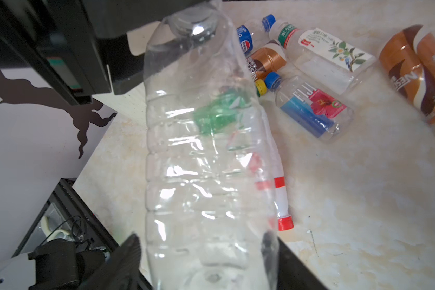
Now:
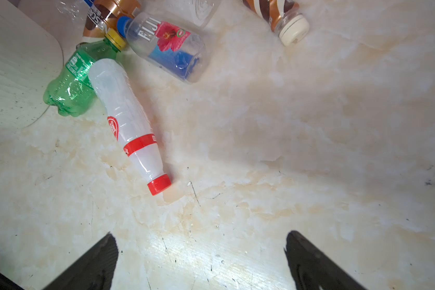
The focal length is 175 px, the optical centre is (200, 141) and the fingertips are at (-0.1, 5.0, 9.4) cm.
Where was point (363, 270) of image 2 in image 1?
out of view
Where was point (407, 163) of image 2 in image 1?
out of view
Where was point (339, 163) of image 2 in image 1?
out of view
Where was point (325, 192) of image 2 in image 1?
out of view
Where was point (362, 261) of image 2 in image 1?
out of view
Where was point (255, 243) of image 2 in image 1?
out of view
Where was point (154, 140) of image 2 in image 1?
[284, 183]
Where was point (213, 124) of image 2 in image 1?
[343, 187]
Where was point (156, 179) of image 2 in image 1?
[284, 218]
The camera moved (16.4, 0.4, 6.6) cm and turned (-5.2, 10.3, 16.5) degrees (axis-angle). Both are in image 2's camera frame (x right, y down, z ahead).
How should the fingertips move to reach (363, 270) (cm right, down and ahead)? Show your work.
Match in image 1: out of view, so can't triangulate
Depth by eye ~ 18.2 cm
Right of the camera ~ 16.9 cm
Down from the camera ~ 12.5 cm
From the fingertips = (right, down, depth) - fingertips = (16.9, 12.5, 18.2) - (-0.1, 5.0, 9.4) = (17.0, 7.5, 8.8) cm
Would closing now pinch that exact spot? no
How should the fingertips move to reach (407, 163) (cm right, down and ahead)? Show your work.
Match in image 1: out of view, so can't triangulate
Depth by eye ~ 18.6 cm
Right of the camera = (x - centre x) * depth / focal length = (407 - 200) * 18.6 / 175 = 22.0 cm
Down from the camera = (y - centre y) * depth / focal length = (163 - 141) * 18.6 / 175 = 2.3 cm
From the fingertips = (right, down, depth) - fingertips = (22.0, 2.3, 18.6) - (-0.1, 5.0, 9.4) = (22.1, -2.7, 9.2) cm
Would closing now pinch that exact spot? no
